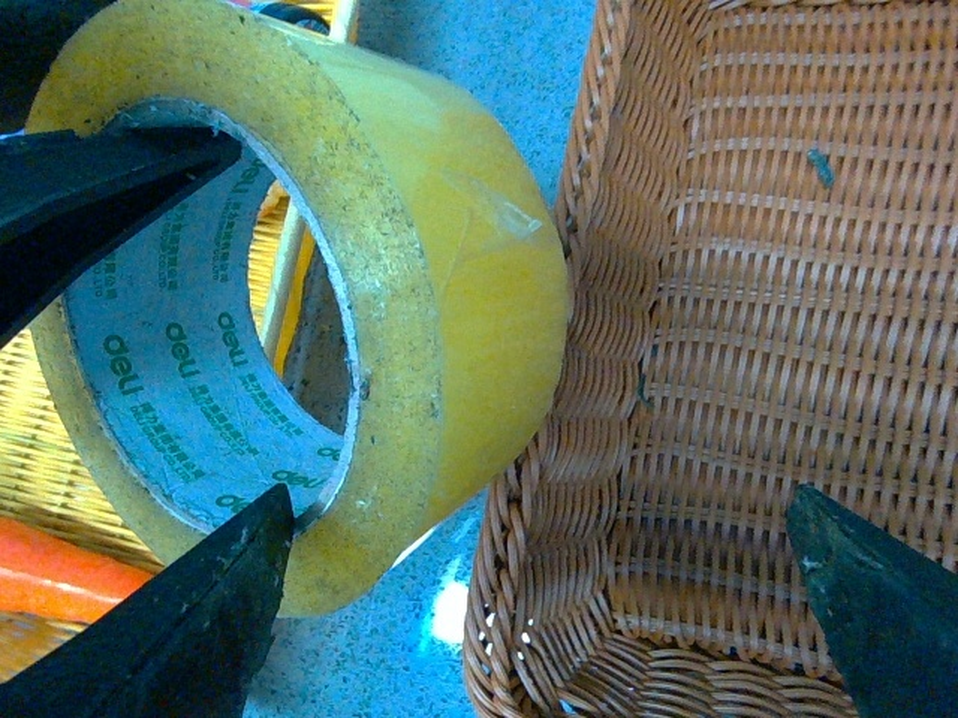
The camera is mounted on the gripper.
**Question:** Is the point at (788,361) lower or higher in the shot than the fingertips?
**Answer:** higher

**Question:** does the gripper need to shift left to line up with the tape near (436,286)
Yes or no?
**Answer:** yes

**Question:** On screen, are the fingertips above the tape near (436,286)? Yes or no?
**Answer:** no

